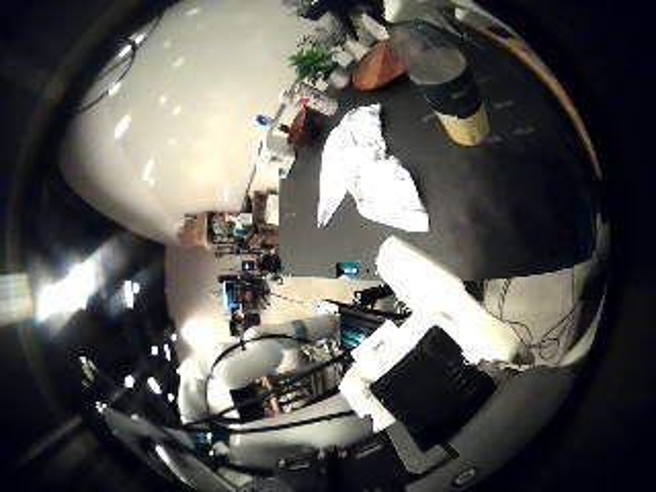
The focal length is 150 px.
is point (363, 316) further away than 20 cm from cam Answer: Yep
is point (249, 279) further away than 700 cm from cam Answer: Nope
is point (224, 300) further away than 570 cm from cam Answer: Nope
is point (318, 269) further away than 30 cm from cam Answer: Yep
